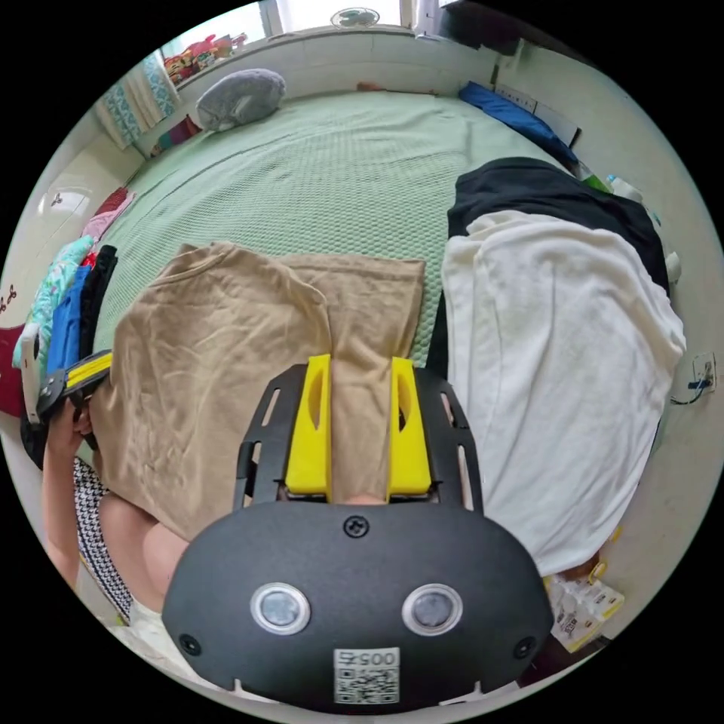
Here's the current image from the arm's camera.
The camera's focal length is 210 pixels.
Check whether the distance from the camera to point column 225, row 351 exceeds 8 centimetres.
Yes.
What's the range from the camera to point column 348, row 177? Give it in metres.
0.207 metres.
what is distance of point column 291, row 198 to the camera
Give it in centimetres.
20.6 centimetres.
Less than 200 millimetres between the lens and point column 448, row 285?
Yes.
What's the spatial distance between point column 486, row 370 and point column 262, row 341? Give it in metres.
0.159 metres.
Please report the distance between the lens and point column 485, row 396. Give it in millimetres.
103 millimetres.
